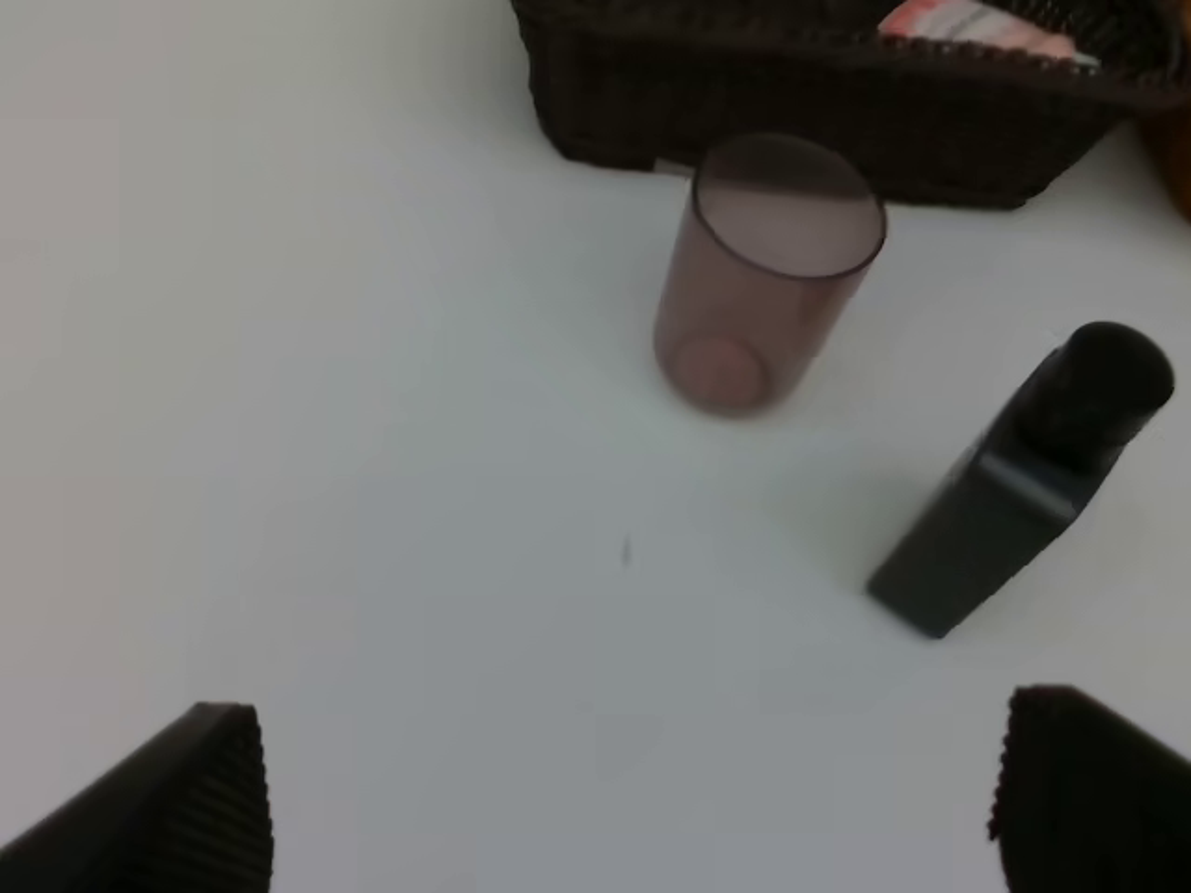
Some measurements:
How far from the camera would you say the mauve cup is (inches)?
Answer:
Approx. 15.2 inches.
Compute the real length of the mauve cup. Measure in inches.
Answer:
Approx. 4.2 inches.
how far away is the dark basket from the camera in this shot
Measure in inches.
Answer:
Approx. 17.9 inches.
